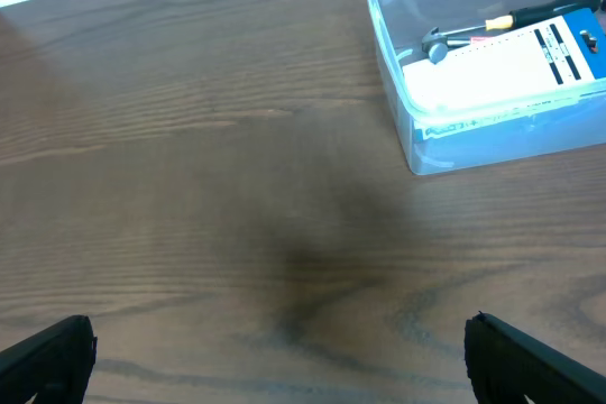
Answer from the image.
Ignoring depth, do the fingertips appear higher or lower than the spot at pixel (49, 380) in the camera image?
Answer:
higher
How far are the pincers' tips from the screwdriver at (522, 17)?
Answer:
40.8 centimetres
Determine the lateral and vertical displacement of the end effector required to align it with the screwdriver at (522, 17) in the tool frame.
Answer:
22.9 centimetres to the right, 7.9 centimetres up
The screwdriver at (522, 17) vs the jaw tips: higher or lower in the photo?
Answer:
higher
